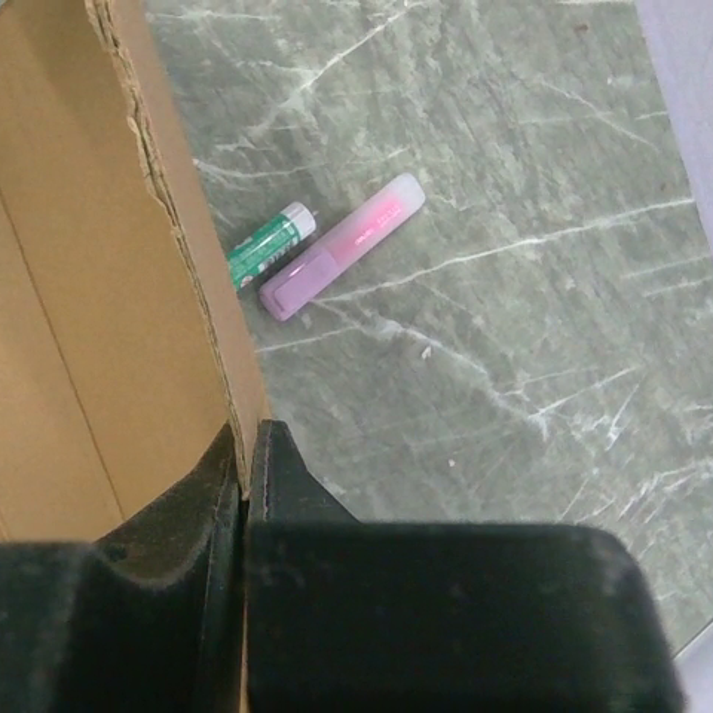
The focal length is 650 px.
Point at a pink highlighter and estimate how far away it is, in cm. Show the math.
Position in the image: (370, 223)
Endpoints: (268, 308), (417, 183)
Span in pixels = √((417 − 268)² + (308 − 183)²) = 194 px
True span ≈ 11.7 cm
Distance from the camera = focal length × true span / span in pixels = 650 × 11.7 / 194 = 39.2 cm
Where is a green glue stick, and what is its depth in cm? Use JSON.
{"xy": [291, 226], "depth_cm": 35.3}
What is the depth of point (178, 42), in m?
0.340
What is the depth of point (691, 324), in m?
0.491
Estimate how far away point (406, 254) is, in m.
0.400
